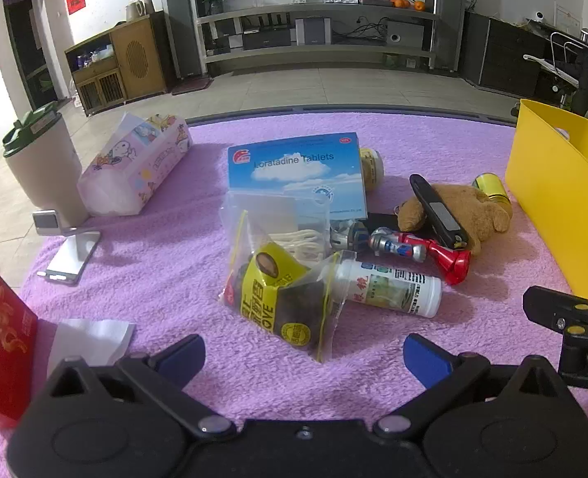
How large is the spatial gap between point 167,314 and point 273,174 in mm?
149

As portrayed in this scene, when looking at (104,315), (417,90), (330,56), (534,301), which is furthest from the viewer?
(330,56)

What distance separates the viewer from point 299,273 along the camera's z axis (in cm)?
19.2

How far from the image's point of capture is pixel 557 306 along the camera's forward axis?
104mm

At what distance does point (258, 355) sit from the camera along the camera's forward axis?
20.1 cm

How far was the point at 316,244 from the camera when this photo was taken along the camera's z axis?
0.245 m

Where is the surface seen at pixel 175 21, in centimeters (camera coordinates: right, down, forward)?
(-85.9, -157.4, 165.6)

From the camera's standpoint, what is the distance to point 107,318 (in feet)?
0.745

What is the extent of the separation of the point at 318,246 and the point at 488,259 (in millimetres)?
162

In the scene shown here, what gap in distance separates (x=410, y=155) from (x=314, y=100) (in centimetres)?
131.1

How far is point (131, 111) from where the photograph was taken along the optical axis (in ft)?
5.836

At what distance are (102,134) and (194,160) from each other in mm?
1741

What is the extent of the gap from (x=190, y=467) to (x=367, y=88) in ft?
6.247

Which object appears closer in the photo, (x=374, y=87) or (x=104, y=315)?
(x=104, y=315)

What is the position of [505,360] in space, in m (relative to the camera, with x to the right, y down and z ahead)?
(0.159, 0.089, 0.176)

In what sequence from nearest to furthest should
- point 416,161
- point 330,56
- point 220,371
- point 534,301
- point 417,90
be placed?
1. point 534,301
2. point 220,371
3. point 416,161
4. point 417,90
5. point 330,56

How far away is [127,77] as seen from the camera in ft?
5.830

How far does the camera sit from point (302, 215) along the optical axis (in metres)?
0.255

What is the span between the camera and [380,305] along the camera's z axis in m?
0.210

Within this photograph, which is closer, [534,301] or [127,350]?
[534,301]

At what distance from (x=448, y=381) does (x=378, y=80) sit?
2.062 m

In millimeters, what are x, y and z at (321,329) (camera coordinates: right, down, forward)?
(18, 59, 191)

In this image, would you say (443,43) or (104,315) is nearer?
(104,315)
